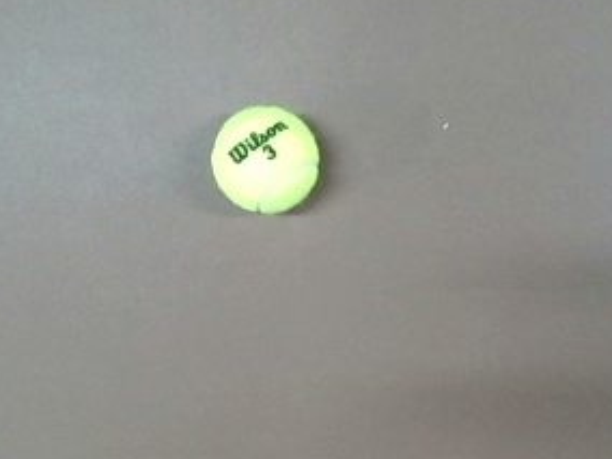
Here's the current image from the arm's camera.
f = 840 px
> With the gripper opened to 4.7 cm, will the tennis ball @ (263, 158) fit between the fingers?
no
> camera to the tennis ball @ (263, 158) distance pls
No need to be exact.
I'd estimate 20 in.
